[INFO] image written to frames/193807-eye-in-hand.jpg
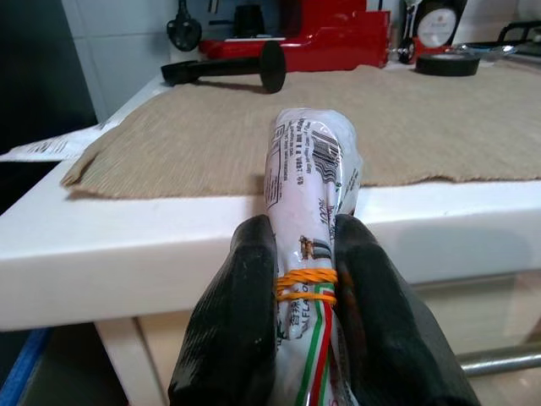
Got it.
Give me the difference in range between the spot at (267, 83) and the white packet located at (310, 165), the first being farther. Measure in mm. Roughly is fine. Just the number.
229
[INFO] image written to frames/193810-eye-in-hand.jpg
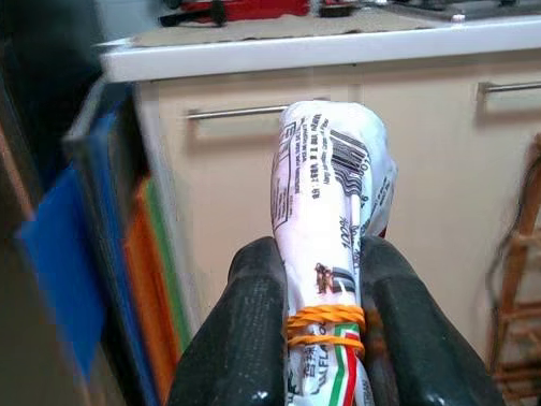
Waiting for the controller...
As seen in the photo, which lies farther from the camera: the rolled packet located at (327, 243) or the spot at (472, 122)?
spot at (472, 122)
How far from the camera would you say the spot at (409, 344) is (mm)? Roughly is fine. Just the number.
61
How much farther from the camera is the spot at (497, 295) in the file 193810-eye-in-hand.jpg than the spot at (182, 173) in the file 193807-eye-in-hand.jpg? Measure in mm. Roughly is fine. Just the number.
687
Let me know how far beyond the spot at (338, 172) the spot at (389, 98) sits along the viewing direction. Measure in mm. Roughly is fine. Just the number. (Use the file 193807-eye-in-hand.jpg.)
198
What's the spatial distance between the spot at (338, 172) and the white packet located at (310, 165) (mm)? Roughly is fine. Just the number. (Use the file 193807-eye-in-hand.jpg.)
10
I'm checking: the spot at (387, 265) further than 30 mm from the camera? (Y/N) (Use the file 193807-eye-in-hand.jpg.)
Y
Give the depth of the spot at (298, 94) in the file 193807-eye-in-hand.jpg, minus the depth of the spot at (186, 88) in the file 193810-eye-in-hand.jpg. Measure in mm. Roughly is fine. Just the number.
-276
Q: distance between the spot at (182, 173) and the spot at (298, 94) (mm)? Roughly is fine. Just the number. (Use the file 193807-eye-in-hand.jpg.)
193
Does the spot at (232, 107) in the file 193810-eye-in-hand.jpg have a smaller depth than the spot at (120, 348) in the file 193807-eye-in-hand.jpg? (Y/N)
N
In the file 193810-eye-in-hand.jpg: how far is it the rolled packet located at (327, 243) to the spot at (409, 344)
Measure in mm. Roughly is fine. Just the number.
26
